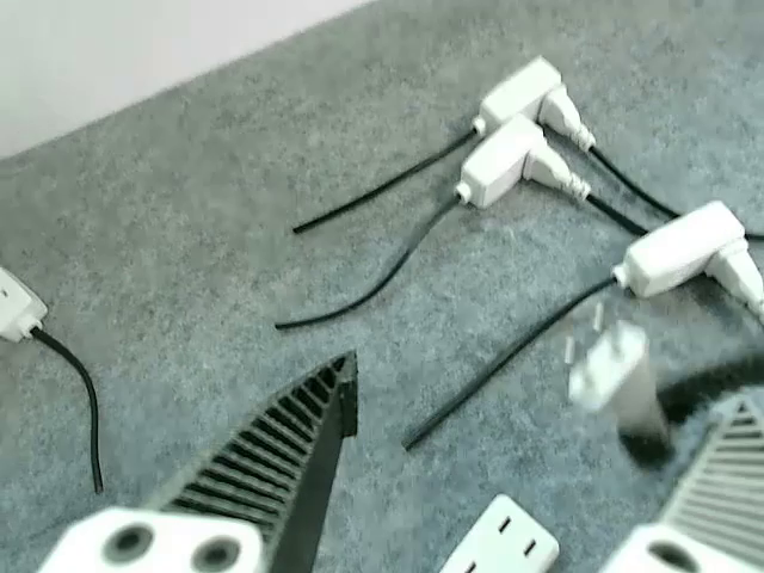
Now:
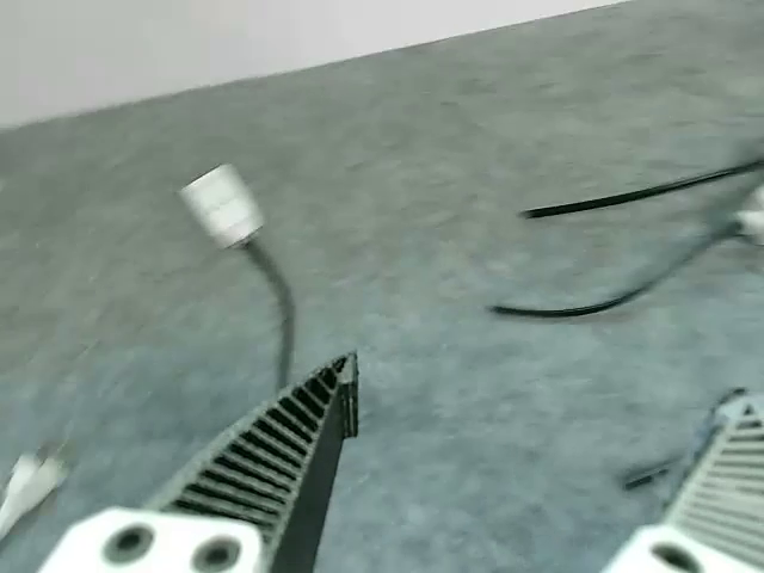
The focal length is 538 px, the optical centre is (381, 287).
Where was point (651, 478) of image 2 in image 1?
[427, 432]
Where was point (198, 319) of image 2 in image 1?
[6, 419]
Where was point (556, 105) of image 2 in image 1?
[304, 122]
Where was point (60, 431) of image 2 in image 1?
out of view
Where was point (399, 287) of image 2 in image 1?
[193, 330]
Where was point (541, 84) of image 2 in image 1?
[288, 104]
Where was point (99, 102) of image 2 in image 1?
out of view
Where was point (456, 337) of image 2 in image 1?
[252, 362]
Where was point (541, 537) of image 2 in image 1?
[348, 516]
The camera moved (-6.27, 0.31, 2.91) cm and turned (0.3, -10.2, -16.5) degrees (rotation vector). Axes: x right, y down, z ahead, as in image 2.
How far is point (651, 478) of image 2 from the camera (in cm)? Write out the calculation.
Same point in image 1: (427, 432)
Lens distortion: small
Corrected for the turn = (427, 432) rotated by (-0.3, 10.2, 16.5) degrees = (479, 460)
Parallax in x = 479 - 651 = -172 px
Pixels from centre = 479 - 381 = 98 px
Depth = (focal length * move right - pixels from centre * move ahead) / parallax = (538 * (-6.27) - 98 * 2.91) / (-172) = (-3373.26 - 285.18) / (-172) = -3658.44 / (-172) = 21.3 cm
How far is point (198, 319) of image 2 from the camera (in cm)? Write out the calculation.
Same point in image 1: (6, 419)
Lens distortion: small
Corrected for the turn = (6, 419) rotated by (-0.3, 10.2, 16.5) degrees = (113, 320)
Parallax in x = 113 - 198 = -85 px
Pixels from centre = 113 - 381 = -268 px
Depth = (focal length * move right - pixels from centre * move ahead) / parallax = (538 * (-6.27) - (-268) * 2.91) / (-85) = (-3373.26 - (-779.88)) / (-85) = -2593.38 / (-85) = 30.5 cm
